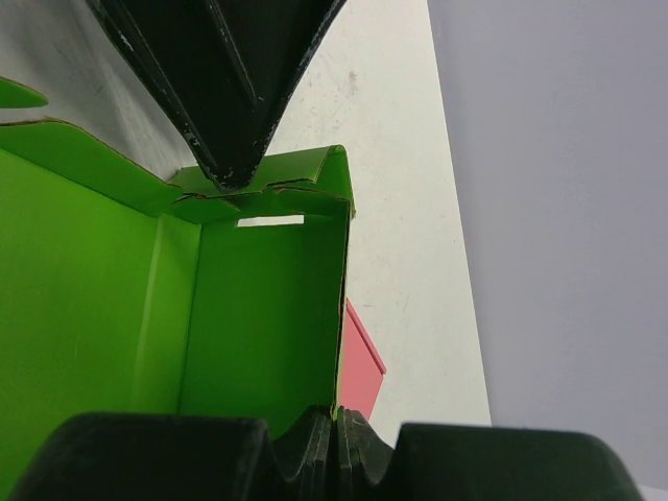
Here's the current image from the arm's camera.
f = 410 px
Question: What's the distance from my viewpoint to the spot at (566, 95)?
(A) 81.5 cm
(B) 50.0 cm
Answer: (B)

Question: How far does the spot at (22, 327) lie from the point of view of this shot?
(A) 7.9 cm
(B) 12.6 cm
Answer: (B)

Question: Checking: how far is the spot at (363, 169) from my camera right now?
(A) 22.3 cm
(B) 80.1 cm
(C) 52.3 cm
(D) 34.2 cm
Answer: (D)

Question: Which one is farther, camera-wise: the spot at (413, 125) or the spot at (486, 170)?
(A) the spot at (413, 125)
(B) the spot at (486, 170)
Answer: (B)

